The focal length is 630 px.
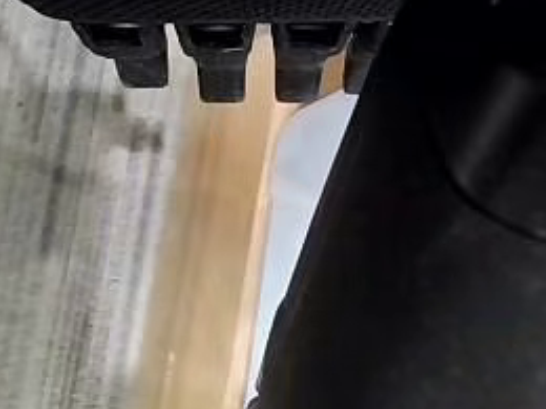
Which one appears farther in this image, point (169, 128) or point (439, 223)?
point (169, 128)

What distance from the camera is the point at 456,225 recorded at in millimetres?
64

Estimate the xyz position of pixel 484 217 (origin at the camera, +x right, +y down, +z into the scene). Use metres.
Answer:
(0.021, 0.001, 0.063)

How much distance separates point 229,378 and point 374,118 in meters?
0.425

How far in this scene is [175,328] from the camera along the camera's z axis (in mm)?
561

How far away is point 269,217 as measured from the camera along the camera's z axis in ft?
1.480

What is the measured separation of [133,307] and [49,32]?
10.42 inches

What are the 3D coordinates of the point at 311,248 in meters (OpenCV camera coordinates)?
(0.005, 0.005, 0.080)

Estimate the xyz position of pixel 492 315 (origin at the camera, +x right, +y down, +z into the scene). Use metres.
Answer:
(0.023, 0.011, 0.068)

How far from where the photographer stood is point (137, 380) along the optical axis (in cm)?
61.2

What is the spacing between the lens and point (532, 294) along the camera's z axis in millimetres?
66

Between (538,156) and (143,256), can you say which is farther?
(143,256)

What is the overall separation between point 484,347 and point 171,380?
51.2 cm

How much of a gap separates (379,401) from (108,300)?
1.810ft

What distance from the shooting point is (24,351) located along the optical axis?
0.573m

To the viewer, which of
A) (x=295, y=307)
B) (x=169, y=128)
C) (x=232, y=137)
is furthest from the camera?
(x=169, y=128)

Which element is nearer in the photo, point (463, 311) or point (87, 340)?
point (463, 311)

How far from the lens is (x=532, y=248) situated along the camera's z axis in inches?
2.48

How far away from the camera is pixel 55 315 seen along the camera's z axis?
581 millimetres

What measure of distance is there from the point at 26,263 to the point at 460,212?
55.9 centimetres

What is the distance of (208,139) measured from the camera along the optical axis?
0.557 m

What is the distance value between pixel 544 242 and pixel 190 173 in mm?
531

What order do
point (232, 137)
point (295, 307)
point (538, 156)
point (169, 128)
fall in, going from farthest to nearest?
point (169, 128) > point (232, 137) > point (295, 307) > point (538, 156)
